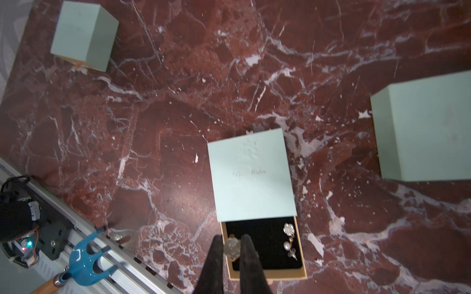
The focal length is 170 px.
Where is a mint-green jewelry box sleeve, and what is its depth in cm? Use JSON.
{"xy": [421, 109], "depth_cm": 15.9}
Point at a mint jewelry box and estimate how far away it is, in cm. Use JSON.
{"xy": [254, 196], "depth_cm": 19.3}
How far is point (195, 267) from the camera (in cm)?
24.3
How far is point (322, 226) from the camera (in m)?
0.20
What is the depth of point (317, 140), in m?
0.21
